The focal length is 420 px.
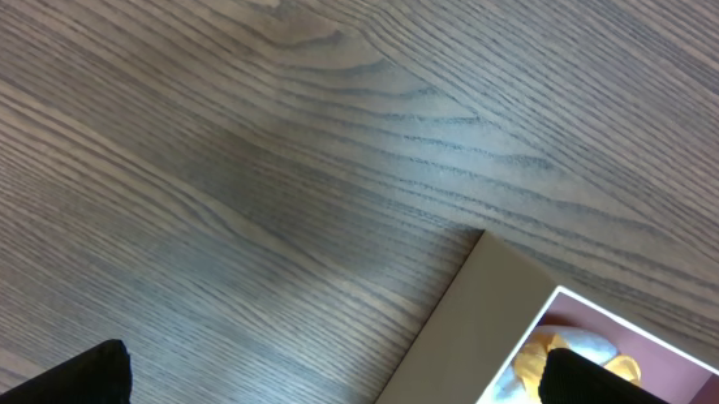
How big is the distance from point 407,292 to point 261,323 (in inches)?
3.78

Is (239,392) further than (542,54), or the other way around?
(239,392)

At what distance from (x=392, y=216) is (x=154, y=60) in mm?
166

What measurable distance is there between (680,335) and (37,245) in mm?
420

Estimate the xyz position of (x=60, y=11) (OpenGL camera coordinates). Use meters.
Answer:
(-0.168, 0.107, -0.230)

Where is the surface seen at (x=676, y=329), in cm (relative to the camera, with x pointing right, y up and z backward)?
(20.9, -8.4, -28.4)

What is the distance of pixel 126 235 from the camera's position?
0.833 feet

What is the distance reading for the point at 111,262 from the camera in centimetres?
25.6

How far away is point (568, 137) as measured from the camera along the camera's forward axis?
10.17 inches

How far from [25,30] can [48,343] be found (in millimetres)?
193

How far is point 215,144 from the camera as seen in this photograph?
0.247 meters

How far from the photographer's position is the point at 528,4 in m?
0.244

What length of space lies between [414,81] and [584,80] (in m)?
0.099

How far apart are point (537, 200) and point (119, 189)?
0.836ft

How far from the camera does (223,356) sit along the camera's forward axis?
0.890ft

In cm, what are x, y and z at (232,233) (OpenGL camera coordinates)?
(-7.9, -2.0, -25.7)

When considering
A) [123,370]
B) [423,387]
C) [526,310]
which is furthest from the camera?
[423,387]

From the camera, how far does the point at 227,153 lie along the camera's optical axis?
24.9 centimetres

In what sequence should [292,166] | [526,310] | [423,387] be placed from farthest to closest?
1. [292,166]
2. [423,387]
3. [526,310]

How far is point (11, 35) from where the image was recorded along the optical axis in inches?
9.09

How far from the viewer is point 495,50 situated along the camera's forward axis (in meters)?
0.247

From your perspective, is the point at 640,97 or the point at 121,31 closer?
the point at 121,31

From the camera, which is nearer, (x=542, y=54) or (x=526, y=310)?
(x=526, y=310)
